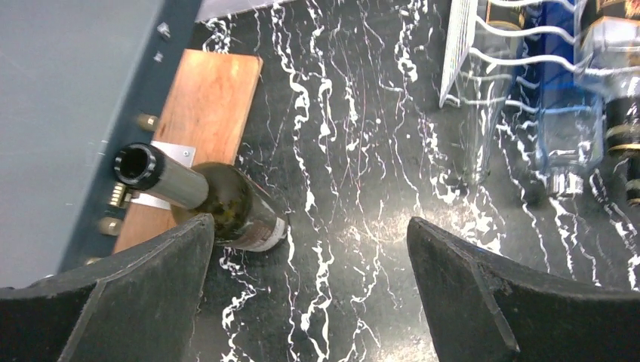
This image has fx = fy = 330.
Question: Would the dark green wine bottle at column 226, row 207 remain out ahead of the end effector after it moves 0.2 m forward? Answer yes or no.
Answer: No.

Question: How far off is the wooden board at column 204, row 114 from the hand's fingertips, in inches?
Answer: About 16.5 in.

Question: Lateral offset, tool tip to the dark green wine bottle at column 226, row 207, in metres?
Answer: Left: 0.071 m.

